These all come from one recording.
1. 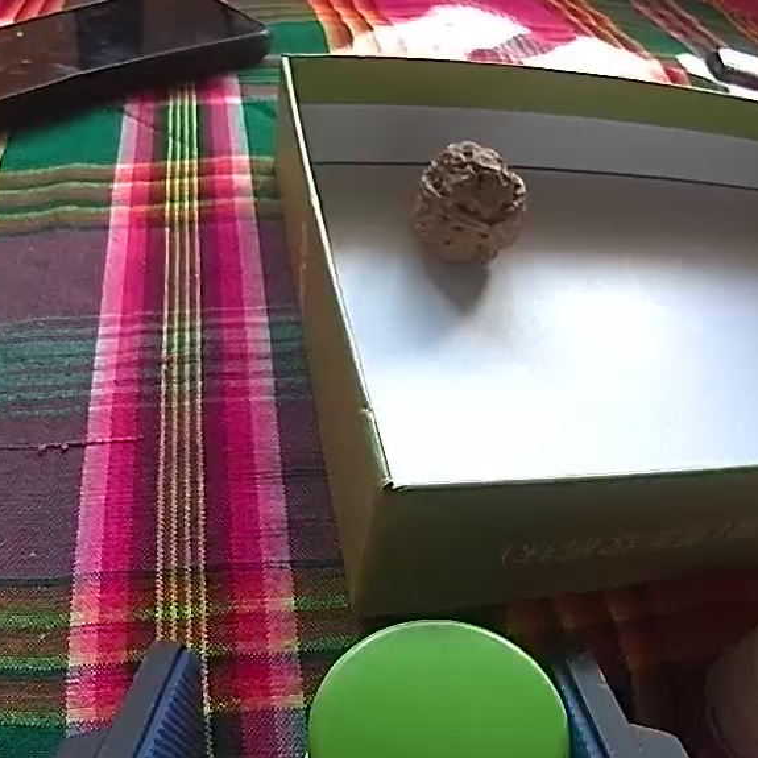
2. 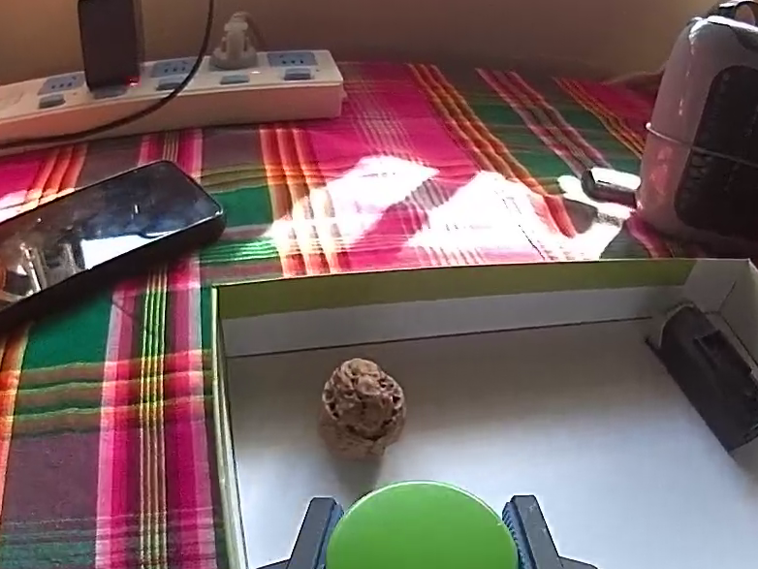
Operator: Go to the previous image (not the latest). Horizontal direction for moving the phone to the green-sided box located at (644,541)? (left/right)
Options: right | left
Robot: right
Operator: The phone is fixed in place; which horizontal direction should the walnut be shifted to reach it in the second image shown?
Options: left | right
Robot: left
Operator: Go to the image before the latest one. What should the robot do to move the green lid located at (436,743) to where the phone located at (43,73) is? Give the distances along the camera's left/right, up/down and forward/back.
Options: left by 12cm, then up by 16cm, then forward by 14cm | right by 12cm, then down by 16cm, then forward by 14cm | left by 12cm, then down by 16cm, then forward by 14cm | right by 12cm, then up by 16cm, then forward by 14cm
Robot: left by 12cm, then up by 16cm, then forward by 14cm
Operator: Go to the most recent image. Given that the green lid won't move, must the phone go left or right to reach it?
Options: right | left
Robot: right
